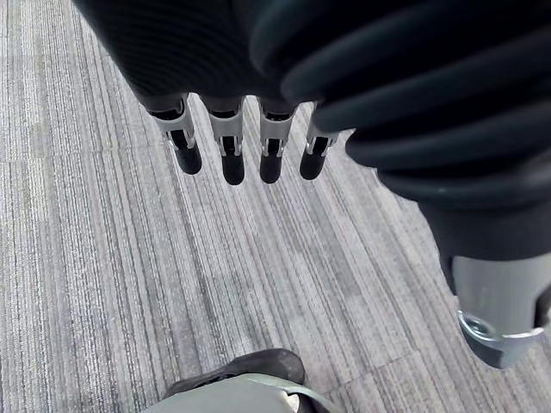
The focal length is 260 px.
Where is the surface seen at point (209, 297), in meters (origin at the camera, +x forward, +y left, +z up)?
(0.367, 0.103, -0.118)

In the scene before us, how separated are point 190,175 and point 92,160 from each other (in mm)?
144

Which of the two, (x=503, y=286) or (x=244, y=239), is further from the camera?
(x=244, y=239)

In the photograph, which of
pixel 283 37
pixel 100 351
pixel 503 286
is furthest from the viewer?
pixel 100 351

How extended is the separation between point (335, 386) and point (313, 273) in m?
0.159

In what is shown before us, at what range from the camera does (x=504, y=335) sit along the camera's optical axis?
85mm

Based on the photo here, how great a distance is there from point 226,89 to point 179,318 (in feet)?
1.151

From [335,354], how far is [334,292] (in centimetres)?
8.8

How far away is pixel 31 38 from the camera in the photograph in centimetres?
44.4

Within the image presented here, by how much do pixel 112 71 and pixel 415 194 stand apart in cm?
57.5

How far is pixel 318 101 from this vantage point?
0.061m

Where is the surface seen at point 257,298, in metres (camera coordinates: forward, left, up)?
(0.382, 0.036, -0.125)

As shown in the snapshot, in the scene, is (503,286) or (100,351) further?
(100,351)

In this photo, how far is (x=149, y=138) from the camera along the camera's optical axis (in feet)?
1.427

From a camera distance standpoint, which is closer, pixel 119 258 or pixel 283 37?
pixel 283 37

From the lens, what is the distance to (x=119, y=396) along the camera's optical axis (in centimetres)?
30.9

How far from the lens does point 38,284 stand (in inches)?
12.95

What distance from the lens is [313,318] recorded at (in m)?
0.392

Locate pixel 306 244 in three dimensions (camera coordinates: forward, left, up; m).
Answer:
(0.432, -0.040, -0.051)

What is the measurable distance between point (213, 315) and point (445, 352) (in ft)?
1.241

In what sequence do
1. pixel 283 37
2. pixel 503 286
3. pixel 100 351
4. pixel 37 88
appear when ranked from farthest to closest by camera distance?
pixel 37 88 → pixel 100 351 → pixel 503 286 → pixel 283 37

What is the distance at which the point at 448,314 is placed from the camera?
1.478 feet

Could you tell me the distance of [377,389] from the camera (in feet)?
1.246
